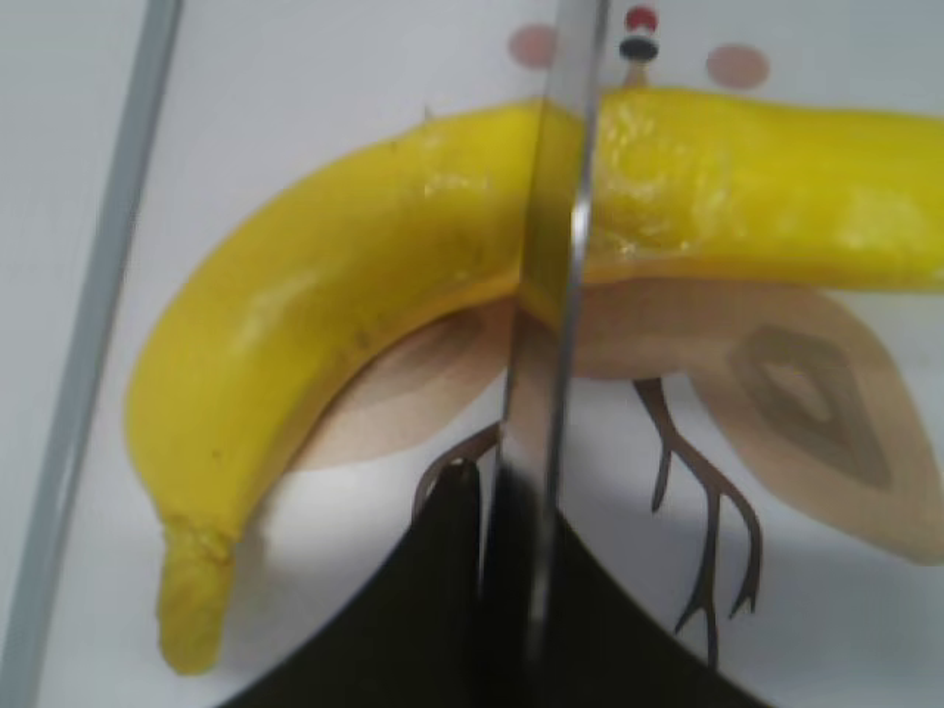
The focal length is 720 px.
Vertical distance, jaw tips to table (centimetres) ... 2.0
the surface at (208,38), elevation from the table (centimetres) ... 0.0
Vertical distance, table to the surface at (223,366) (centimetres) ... 3.1
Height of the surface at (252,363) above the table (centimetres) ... 3.0
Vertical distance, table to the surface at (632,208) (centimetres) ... 3.2
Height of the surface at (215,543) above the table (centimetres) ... 1.6
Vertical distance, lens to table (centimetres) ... 14.3
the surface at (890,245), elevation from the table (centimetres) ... 3.0
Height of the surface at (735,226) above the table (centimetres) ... 3.1
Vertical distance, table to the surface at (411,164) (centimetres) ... 3.5
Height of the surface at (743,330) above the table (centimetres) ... 0.0
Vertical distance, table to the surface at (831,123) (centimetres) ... 3.2
